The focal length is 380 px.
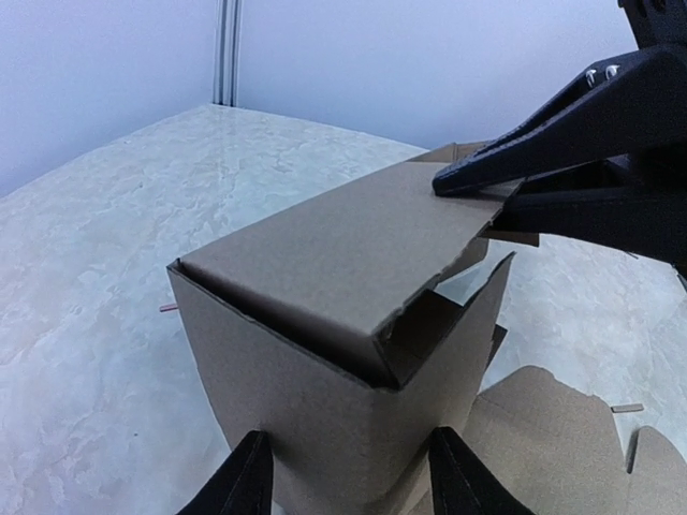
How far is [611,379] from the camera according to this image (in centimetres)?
19.8

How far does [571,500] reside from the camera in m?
0.13

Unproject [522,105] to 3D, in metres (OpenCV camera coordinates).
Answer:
(0.256, -0.220, 0.476)

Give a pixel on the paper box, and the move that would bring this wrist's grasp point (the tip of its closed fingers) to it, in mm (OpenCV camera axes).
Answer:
[322,268], offset (-6, -49, -21)

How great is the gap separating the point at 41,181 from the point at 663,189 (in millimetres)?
463

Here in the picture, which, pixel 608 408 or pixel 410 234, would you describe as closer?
pixel 410 234

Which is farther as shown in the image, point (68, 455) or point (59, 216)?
point (59, 216)

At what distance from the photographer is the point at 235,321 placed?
73 mm

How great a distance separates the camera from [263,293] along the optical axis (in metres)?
0.07

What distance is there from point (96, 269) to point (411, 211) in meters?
0.22

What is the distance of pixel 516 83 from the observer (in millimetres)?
462

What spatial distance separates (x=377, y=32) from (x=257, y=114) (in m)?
0.22

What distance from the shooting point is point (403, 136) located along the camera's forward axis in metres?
0.56

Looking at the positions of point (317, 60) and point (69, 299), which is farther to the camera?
point (317, 60)

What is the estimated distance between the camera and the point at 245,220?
0.29m

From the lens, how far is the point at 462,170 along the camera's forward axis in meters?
0.10

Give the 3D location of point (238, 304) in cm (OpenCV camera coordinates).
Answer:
(-2.1, 0.9, 7.4)

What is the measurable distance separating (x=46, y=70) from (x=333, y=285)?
44.2 centimetres
